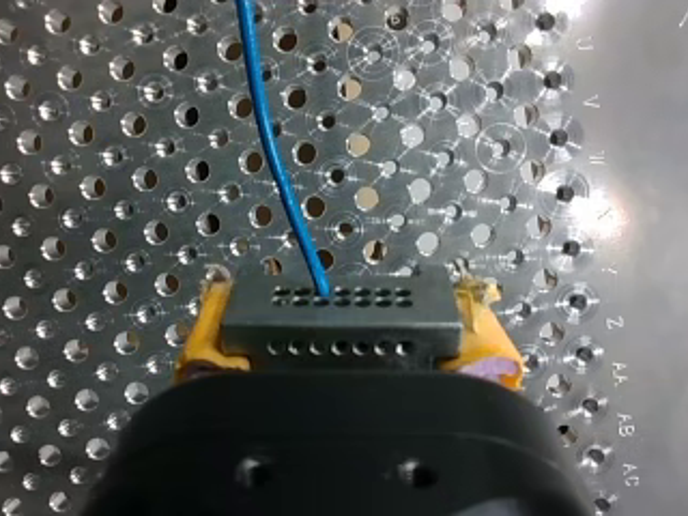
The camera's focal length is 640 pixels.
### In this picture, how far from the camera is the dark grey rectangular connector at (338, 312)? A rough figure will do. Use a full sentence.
The depth of the dark grey rectangular connector at (338, 312) is 11 centimeters.

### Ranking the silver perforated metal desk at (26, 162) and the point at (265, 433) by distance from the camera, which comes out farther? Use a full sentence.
As for the silver perforated metal desk at (26, 162) and the point at (265, 433), the farther away is the silver perforated metal desk at (26, 162).

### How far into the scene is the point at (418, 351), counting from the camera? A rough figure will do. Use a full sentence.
In this image, the depth of the point at (418, 351) is roughly 11 centimeters.

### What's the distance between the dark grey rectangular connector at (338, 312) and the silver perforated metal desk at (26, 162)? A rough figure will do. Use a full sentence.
A straight line from the dark grey rectangular connector at (338, 312) to the silver perforated metal desk at (26, 162) would be 18 centimeters long.

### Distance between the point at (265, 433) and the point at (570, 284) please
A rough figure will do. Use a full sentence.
Measured in 3D, the distance from the point at (265, 433) to the point at (570, 284) is 19 centimeters.

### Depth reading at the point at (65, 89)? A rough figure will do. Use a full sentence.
The camera sees the point at (65, 89) at a depth of 24 centimeters.

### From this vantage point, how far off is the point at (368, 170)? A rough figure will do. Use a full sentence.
The depth of the point at (368, 170) is 24 centimeters.

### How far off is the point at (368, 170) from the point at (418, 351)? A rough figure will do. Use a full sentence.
Between the point at (418, 351) and the point at (368, 170), the distance is 14 centimeters.

